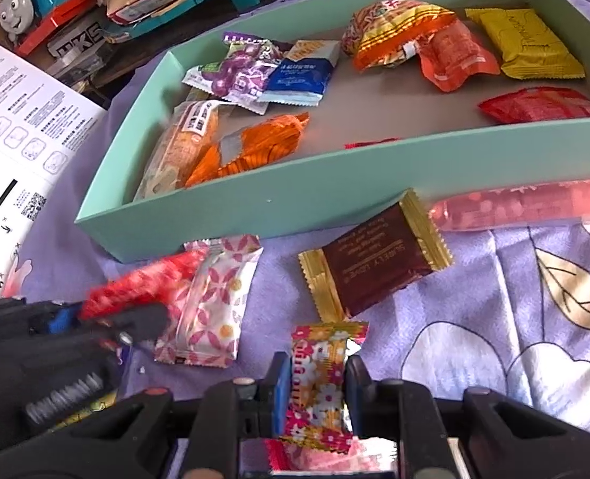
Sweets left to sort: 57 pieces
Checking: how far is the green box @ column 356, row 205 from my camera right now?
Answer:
220 mm from the camera.
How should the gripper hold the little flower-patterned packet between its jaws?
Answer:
Gently, without crushing it
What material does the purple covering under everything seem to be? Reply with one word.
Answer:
Fabric
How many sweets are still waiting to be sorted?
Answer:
57 pieces
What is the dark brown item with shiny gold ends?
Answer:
It is a wrapped sweet, probably a chocolate or candy.
